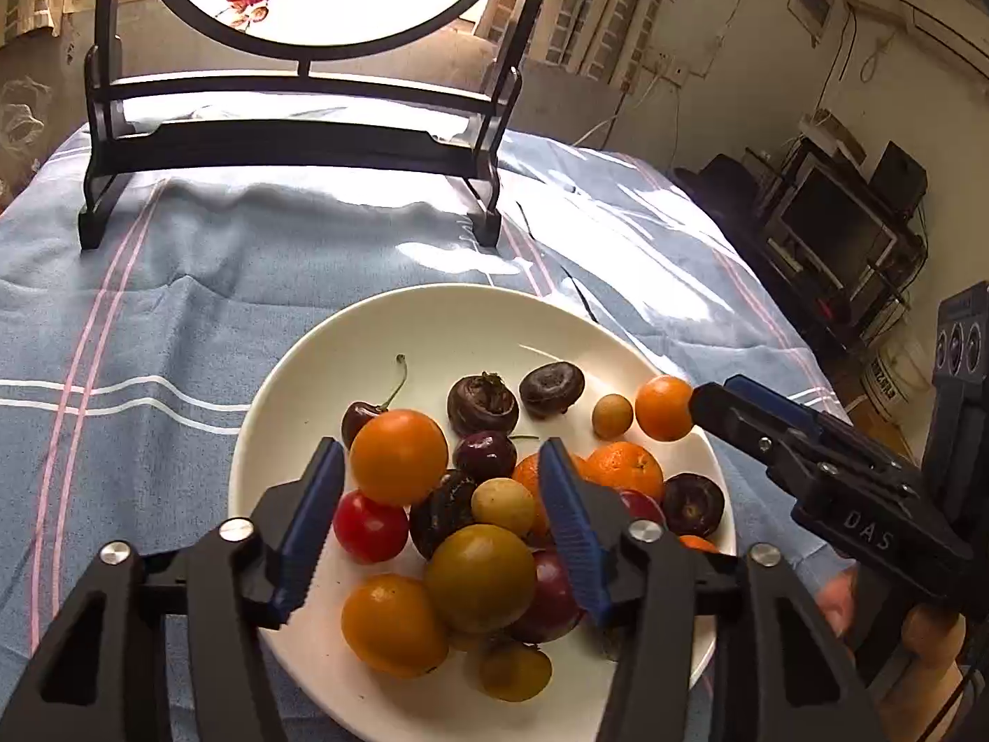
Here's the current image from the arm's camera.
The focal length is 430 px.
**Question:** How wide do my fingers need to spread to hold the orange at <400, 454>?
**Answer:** 3.4 cm.

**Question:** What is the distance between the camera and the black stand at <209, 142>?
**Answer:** 28.9 cm.

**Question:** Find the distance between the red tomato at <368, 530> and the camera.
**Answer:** 15.1 cm.

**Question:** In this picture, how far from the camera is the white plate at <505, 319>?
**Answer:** 26.1 cm.

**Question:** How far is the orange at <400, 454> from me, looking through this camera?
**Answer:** 14.6 cm.

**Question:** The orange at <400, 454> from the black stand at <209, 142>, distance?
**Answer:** 30.4 cm.

